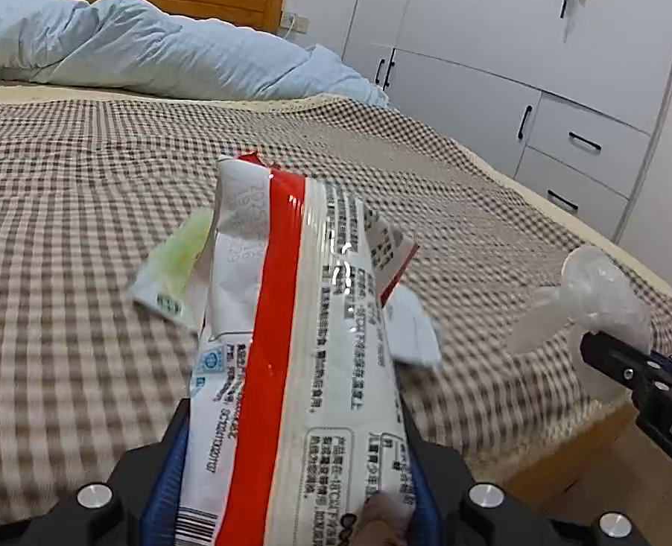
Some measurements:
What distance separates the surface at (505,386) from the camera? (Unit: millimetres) 273 mm
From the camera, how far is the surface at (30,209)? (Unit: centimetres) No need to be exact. 29 cm
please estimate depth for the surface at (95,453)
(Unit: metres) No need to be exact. 0.15 m
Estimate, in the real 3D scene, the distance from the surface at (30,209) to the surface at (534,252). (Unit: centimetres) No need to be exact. 55 cm
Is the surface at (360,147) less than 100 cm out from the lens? Yes
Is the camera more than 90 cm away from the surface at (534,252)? No
